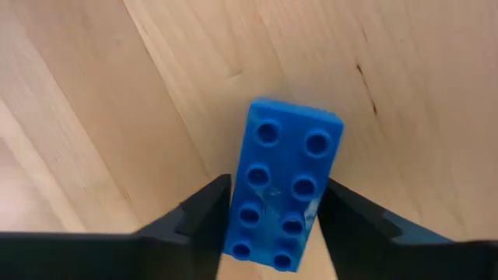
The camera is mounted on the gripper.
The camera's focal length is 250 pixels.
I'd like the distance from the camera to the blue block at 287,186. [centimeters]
9 cm
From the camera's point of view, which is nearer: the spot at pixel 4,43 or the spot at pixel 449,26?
The spot at pixel 449,26
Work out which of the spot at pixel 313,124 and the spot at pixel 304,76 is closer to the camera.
The spot at pixel 313,124
